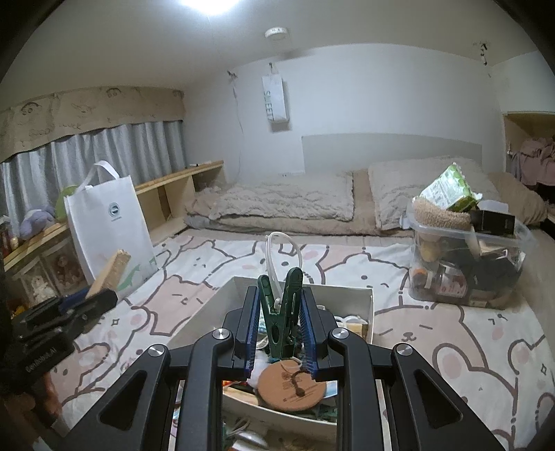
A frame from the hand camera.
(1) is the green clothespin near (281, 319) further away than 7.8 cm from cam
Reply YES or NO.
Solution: YES
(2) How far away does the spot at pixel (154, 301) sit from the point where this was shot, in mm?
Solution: 562 mm
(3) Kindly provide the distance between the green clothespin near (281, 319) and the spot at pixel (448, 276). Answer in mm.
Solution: 486 mm
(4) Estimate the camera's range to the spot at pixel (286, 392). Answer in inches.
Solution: 9.2 in
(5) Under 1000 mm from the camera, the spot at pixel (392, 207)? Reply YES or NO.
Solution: YES
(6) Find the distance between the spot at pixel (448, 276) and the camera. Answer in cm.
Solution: 38.4 cm
